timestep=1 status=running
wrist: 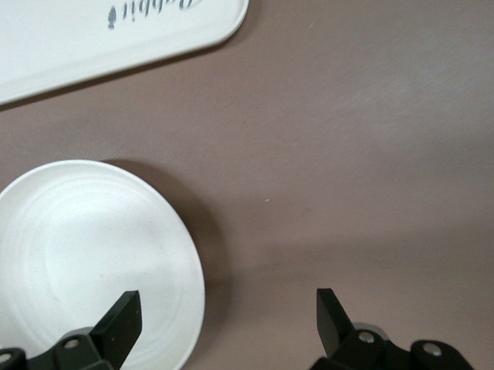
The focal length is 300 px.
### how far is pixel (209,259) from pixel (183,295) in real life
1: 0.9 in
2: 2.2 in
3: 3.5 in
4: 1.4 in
4

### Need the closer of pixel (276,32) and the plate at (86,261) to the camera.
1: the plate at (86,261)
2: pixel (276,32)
2

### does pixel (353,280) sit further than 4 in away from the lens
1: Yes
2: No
1

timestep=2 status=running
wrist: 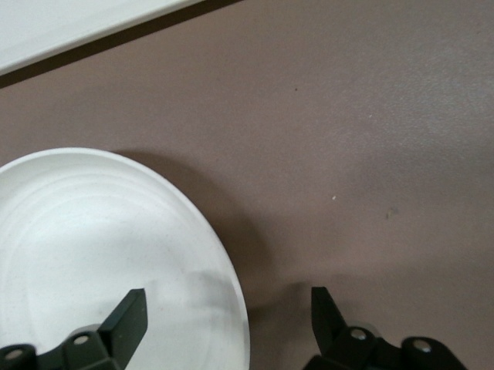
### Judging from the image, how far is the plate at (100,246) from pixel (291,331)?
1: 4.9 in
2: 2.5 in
1

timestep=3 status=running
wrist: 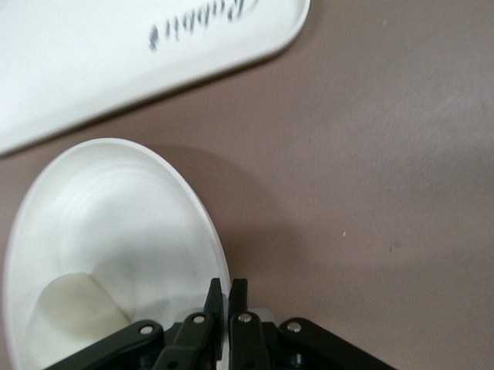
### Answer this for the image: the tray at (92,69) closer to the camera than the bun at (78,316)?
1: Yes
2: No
2

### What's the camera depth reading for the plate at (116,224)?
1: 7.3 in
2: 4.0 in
1

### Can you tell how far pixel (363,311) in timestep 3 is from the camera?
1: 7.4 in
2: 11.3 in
1

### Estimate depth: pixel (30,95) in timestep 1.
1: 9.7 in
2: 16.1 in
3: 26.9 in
1

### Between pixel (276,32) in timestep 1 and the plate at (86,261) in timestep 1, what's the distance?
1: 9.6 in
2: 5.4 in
1

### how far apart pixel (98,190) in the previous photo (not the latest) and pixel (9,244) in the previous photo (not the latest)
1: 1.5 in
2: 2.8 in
2

